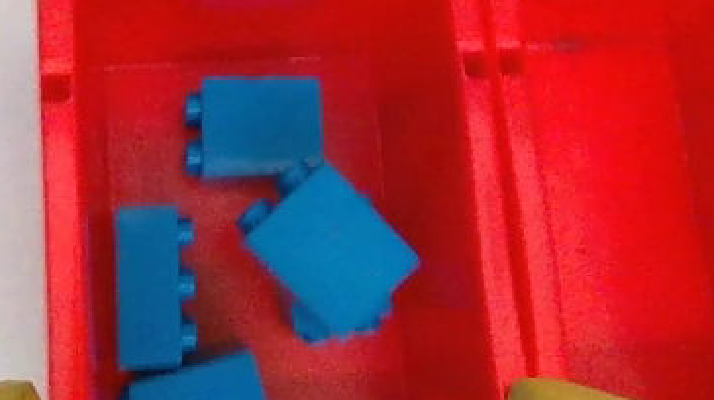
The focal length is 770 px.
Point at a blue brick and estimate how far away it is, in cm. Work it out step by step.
Location: (257, 124)
Endpoints: (195, 128), (322, 128)
Size in the image = 322 - 195 = 127 px
Physical size ≈ 4.0 cm
Depth = focal length * physical size / size in the image = 770 * 4.0 / 127 = 24.3 cm
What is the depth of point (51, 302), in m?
0.19
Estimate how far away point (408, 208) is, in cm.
25.4
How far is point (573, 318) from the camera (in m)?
0.28
